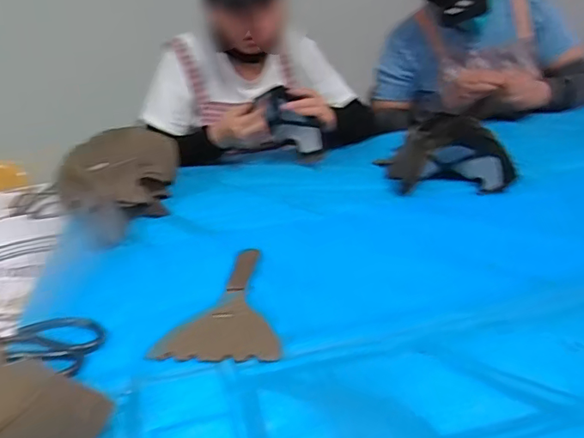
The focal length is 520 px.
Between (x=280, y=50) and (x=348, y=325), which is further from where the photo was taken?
(x=280, y=50)

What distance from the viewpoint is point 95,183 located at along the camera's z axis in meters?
0.76

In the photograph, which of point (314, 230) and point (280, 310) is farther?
point (314, 230)

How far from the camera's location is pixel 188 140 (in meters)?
1.00

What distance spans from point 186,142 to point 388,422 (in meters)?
0.74

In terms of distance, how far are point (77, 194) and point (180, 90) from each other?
1.172ft

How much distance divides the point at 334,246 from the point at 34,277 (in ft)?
1.22

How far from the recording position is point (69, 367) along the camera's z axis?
0.46 meters

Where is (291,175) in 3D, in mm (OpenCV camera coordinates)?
(-1, -72, 865)

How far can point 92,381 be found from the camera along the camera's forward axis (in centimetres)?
44.1

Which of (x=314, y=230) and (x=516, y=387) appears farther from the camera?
(x=314, y=230)

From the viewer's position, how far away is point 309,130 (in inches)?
35.56

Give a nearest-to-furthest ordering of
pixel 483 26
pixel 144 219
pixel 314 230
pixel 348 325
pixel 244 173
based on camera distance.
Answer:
1. pixel 348 325
2. pixel 314 230
3. pixel 144 219
4. pixel 244 173
5. pixel 483 26

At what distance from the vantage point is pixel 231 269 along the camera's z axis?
1.984 feet

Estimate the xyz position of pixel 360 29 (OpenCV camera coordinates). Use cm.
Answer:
(25.5, -71.0, 196.2)

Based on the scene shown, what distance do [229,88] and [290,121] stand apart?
0.20 m

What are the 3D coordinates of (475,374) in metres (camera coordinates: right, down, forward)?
(0.149, 0.126, 0.428)

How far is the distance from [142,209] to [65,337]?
1.001 feet

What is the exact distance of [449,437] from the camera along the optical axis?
36.9cm

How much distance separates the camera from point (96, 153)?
0.75 metres

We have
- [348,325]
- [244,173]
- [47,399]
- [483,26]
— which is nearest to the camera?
[47,399]

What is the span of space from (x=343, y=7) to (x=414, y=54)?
97.4 centimetres

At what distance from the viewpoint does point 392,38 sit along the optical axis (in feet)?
3.75
